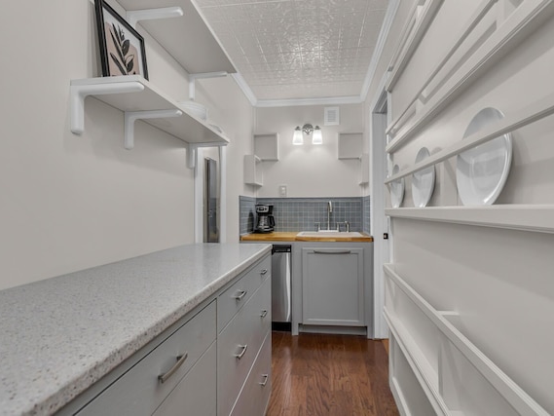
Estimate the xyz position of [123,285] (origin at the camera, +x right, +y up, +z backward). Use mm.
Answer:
(-428, -217, -861)

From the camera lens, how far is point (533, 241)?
61cm

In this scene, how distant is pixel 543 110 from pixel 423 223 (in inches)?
33.3

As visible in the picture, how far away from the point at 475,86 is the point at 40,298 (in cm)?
123

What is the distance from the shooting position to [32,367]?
417 mm

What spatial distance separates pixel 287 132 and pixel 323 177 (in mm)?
700

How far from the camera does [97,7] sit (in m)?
1.12

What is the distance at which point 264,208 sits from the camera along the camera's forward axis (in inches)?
140

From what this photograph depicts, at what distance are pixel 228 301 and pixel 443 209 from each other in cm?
73

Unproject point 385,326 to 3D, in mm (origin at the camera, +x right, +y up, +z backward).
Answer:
(1003, -1104, -2897)

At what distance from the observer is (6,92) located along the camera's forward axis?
83cm

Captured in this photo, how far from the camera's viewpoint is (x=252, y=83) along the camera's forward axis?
326 centimetres

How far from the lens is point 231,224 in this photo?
2.79m

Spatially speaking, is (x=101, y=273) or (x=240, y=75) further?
(x=240, y=75)

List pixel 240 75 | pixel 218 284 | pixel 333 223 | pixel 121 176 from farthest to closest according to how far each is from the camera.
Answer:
pixel 333 223 → pixel 240 75 → pixel 121 176 → pixel 218 284

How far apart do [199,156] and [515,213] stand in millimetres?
1855

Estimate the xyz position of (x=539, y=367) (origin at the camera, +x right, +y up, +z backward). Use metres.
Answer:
(0.49, -0.30, -0.58)

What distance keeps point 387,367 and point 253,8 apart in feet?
8.92

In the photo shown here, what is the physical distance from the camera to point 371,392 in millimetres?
2036

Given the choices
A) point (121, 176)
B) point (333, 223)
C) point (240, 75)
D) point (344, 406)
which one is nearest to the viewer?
point (121, 176)

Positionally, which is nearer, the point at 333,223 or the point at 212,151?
the point at 212,151

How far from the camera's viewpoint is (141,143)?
1.45 metres

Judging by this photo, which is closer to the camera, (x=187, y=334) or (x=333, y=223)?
(x=187, y=334)
